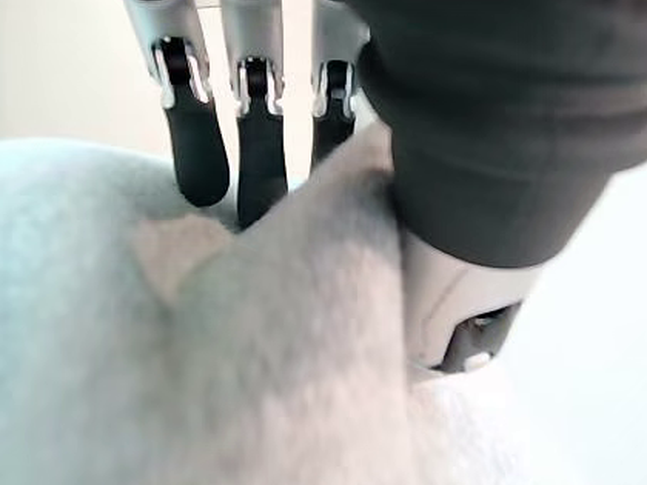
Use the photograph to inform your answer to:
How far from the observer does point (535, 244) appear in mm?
74

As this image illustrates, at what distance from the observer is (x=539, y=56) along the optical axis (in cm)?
5.4

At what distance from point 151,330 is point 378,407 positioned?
0.045 m

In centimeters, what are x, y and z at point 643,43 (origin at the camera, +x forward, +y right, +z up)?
(5.3, 3.7, 2.3)

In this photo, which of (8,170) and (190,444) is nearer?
(190,444)

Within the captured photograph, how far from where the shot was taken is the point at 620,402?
55.9cm

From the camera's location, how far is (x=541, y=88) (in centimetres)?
5.7

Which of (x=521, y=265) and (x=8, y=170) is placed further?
(x=8, y=170)

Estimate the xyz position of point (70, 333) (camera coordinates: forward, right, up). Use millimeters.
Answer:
(86, -46, -16)

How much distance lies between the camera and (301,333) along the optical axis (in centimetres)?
8.1

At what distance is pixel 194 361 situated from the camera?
8.5 centimetres

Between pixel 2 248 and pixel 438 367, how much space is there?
94 mm

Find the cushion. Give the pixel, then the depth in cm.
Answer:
(48,365), 8.2 cm

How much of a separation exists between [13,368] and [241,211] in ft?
0.224

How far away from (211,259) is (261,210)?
0.037 metres

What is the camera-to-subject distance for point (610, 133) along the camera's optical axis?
60mm

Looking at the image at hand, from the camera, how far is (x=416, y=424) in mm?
93

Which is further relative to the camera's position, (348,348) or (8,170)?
(8,170)
